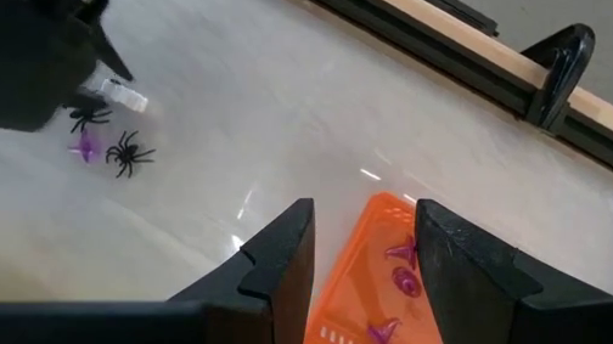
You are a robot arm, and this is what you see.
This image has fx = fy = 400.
Q: How far ahead along the tool axis is the orange basket at <369, 291> from the TCP? Report lengths in millimeters. Answer in a sentence.
A: The forward offset of the orange basket at <369, 291> from the gripper's fingertips along the approach axis is 131 millimeters.
